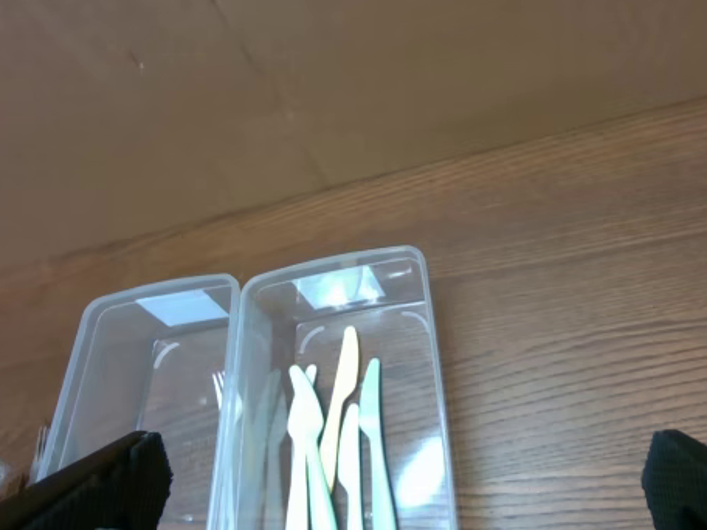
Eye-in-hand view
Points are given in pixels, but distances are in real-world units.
How far are pixel (566, 180) and pixel (138, 208) from each other? Answer: 545 millimetres
From pixel (684, 462), how far is pixel (253, 386)? Answer: 453 millimetres
How far does the camera sit from pixel (138, 208)? Answer: 695 millimetres
